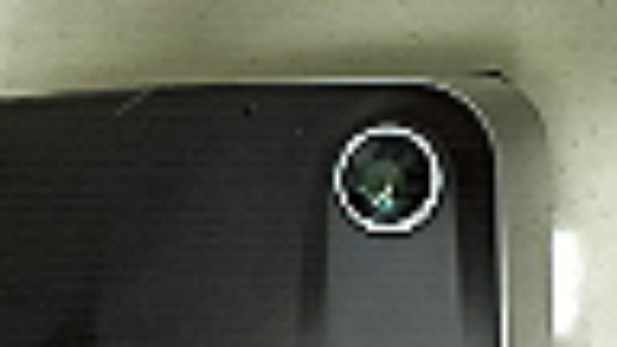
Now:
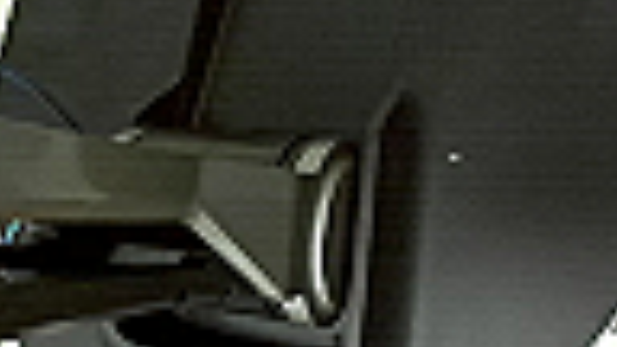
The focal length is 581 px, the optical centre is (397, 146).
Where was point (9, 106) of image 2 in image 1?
out of view
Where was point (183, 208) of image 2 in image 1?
out of view
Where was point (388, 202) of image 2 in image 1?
out of view
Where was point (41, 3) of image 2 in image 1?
out of view
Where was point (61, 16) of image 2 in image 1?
out of view
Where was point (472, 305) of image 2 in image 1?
out of view
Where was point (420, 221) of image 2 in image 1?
out of view
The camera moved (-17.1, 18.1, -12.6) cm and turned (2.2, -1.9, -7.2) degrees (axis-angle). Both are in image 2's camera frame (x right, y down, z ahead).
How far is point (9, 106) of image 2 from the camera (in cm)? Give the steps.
Same point in image 1: out of view, so can't triangulate
Depth ≈ 54.8 cm
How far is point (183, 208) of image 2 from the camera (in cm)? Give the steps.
Same point in image 1: out of view, so can't triangulate
Depth ≈ 26.4 cm
